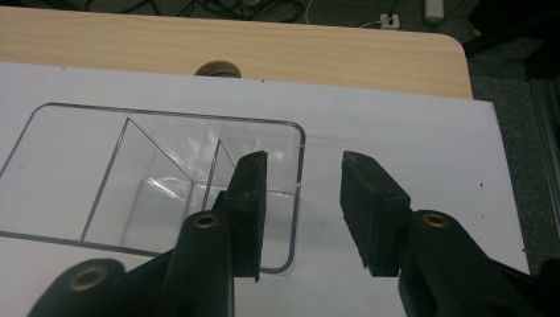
dist the organizer seen at (78,164) to point (448,160)?
[A] 15.2 centimetres [B] 29.5 centimetres [C] 110.0 centimetres [D] 56.9 centimetres
Answer:
[B] 29.5 centimetres
Answer this for the image: point (452,69) closer to the camera than the organizer seen at (78,164)?
[A] No [B] Yes
Answer:
[A] No
I'm wondering how far point (452,69) is from point (110,68).
[A] 34.5 centimetres [B] 72.6 centimetres
Answer:
[A] 34.5 centimetres
which is nearer, point (110,68) or point (279,243)
[A] point (279,243) [B] point (110,68)
Answer:
[A] point (279,243)
How far is it from point (155,171) over to point (279,243)?
[A] 1.7 centimetres [B] 3.3 centimetres [C] 11.4 centimetres [D] 6.1 centimetres
Answer:
[C] 11.4 centimetres
